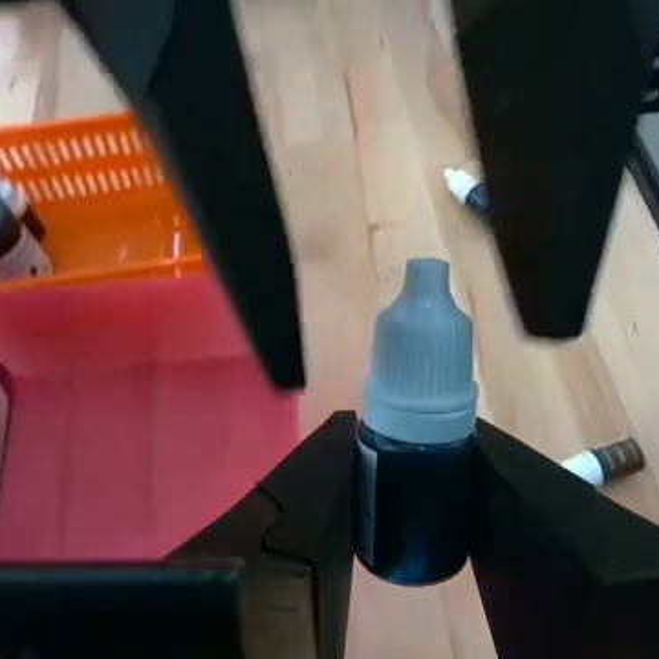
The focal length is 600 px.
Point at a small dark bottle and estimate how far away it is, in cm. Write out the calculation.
Location: (414, 438)
Edges: (416, 260), (416, 584)
Size in pixels = 584 − 260 = 324 px
Actual size ≈ 4.8 cm
Depth = focal length × actual size / size in pixels = 600 × 4.8 / 324 = 8.9 cm
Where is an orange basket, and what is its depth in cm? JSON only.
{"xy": [81, 165], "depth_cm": 36.0}
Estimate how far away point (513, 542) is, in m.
0.077
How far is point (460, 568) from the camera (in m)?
0.091
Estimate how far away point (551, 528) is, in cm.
6.6
